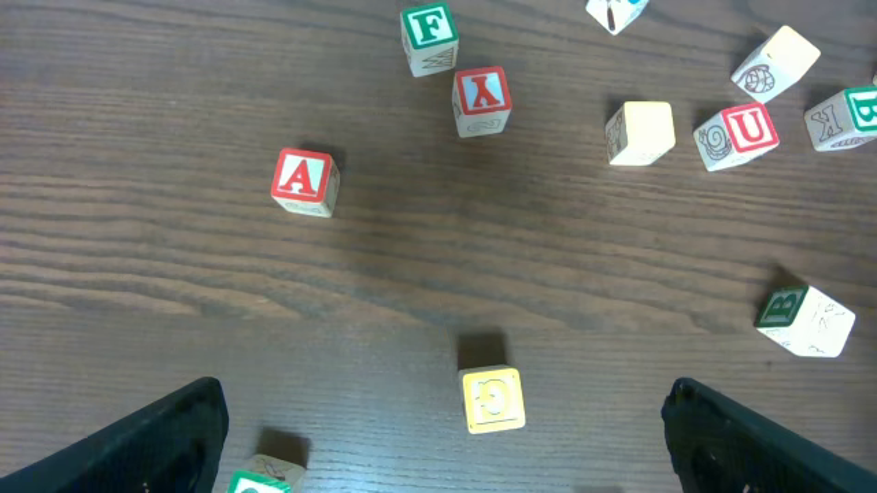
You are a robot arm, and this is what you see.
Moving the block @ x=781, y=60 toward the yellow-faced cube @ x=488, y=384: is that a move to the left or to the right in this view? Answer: left
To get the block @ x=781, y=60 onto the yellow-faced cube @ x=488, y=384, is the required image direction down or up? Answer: down
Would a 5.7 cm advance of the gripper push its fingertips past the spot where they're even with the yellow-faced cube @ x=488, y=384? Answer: no
